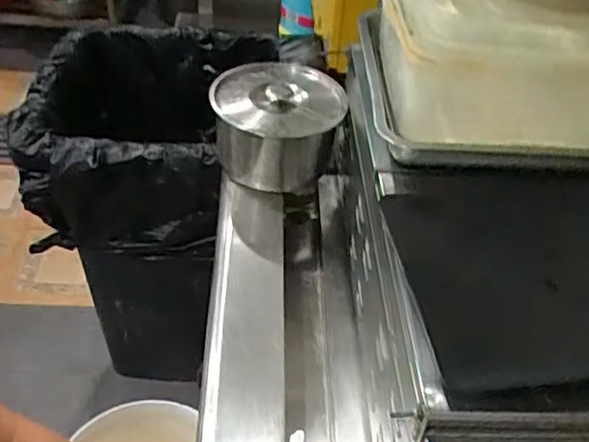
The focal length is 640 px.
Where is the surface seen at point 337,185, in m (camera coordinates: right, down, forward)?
(0.062, -0.051, 0.919)

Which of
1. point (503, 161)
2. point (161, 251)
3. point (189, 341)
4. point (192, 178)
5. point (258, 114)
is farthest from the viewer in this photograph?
point (189, 341)

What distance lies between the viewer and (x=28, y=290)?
168.2cm

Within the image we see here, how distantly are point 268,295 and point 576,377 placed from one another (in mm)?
346

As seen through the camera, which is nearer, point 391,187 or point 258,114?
point 391,187

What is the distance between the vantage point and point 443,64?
0.56 m

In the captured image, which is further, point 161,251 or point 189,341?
point 189,341

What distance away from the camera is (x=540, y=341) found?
465mm

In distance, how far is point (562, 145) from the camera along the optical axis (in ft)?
1.96

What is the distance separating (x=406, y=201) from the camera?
1.785 feet

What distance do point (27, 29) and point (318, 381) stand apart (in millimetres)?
2118

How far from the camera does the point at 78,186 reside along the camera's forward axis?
3.367 ft

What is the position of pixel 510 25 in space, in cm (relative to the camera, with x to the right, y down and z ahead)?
(19.4, -17.5, 57.9)

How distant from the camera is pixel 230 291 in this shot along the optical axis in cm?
72.0

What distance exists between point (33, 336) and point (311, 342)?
1.09m

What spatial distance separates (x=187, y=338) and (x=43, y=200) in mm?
517

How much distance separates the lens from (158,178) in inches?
40.58

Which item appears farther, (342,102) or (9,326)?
(9,326)

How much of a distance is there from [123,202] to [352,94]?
0.46 m

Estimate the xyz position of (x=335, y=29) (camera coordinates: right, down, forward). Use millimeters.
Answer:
(77, -364, 1220)

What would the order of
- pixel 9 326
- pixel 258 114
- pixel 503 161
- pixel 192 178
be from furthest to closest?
1. pixel 9 326
2. pixel 192 178
3. pixel 258 114
4. pixel 503 161

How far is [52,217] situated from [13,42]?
1.75 meters

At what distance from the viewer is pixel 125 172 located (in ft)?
3.33
